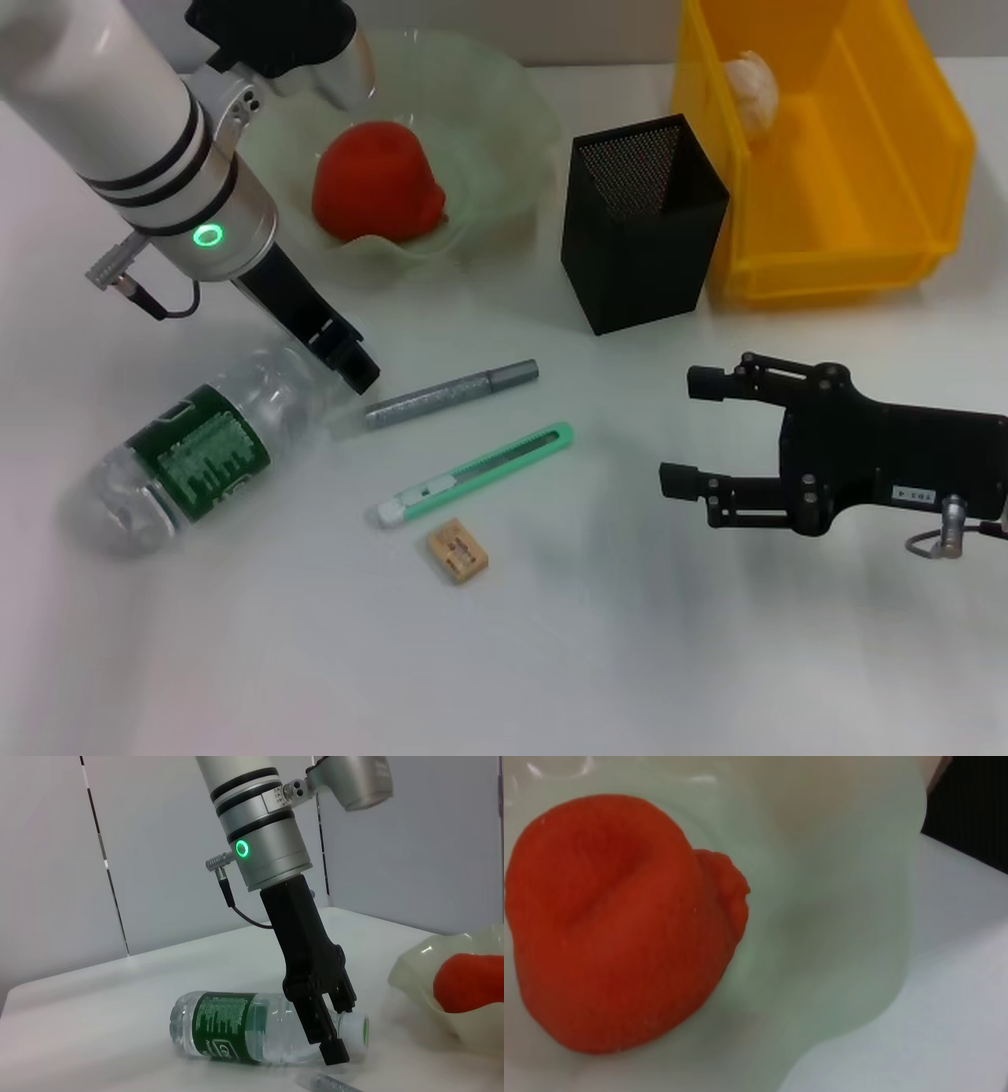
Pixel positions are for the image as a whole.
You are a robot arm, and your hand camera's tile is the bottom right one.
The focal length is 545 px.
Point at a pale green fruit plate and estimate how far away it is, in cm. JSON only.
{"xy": [832, 944], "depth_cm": 19.6}
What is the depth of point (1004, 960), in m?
0.233
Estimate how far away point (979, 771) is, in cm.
20.3
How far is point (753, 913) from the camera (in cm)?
22.9
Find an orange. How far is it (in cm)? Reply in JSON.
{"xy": [620, 918], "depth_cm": 15.6}
